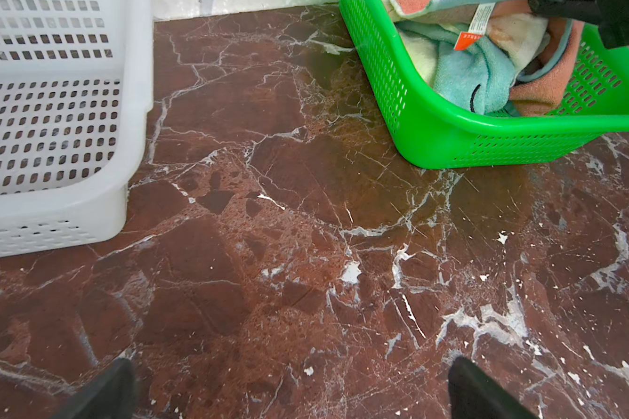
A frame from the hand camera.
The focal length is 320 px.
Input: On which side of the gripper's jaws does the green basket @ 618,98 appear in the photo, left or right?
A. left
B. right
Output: B.
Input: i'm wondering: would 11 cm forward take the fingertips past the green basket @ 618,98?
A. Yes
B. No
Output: B.
